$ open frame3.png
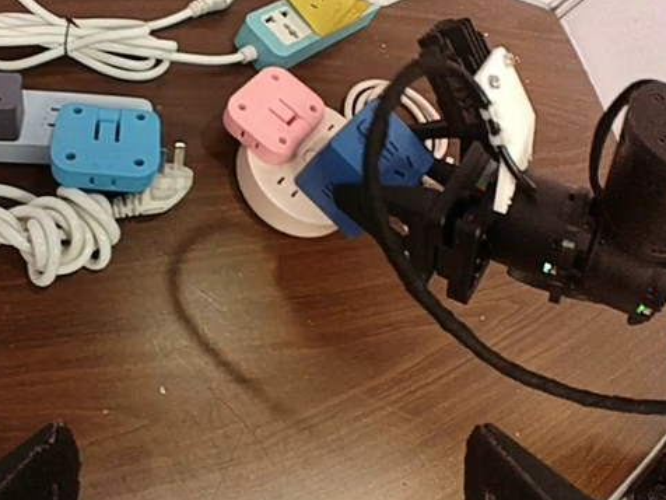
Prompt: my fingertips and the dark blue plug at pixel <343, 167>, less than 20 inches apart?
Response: yep

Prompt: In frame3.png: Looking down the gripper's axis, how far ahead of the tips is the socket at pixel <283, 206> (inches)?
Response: 8.8 inches

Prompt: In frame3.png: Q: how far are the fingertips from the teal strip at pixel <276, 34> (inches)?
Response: 13.3 inches

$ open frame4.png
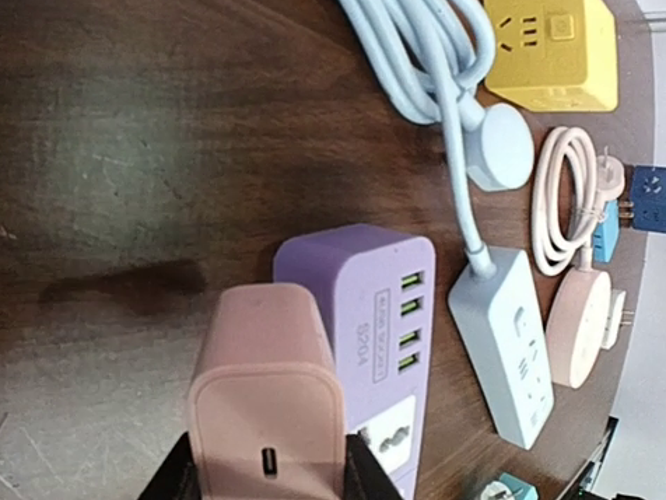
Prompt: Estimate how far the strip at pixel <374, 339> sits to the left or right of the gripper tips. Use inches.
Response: 1.3 inches right

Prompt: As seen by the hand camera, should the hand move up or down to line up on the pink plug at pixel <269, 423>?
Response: up

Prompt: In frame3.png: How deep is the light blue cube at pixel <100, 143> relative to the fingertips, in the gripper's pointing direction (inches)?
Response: 7.5 inches

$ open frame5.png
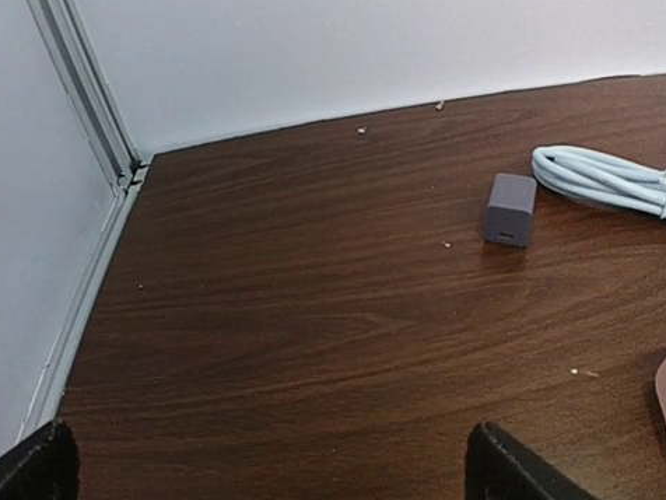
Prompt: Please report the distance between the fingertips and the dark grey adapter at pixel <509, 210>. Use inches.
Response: 8.2 inches

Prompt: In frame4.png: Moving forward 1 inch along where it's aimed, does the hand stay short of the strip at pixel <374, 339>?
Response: yep

